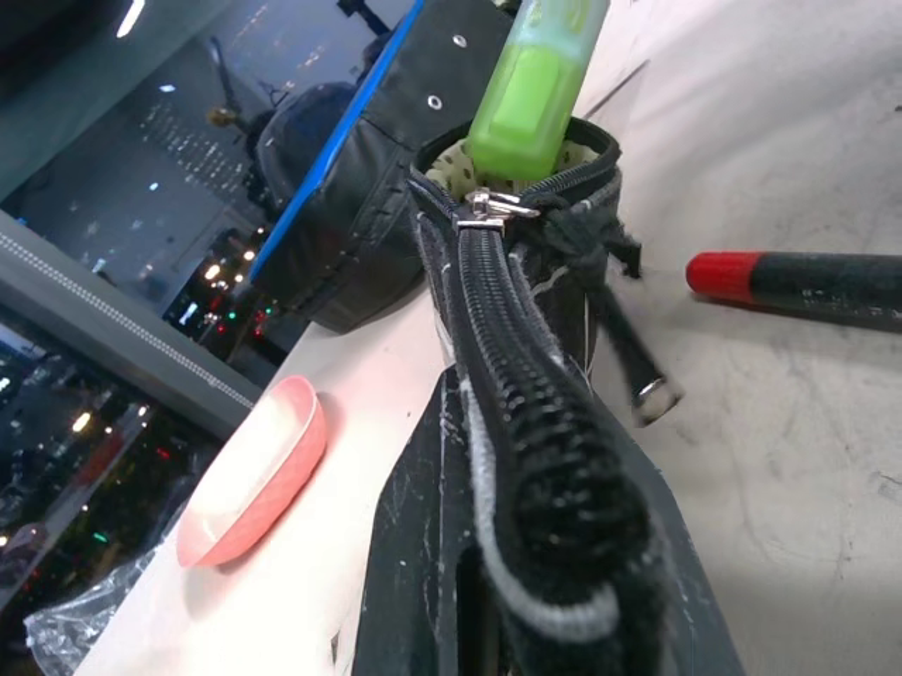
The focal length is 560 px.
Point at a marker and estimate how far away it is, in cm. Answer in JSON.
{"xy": [835, 285], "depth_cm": 15.6}
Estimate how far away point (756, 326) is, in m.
0.182
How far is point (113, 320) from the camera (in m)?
0.780
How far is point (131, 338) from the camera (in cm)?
79.3
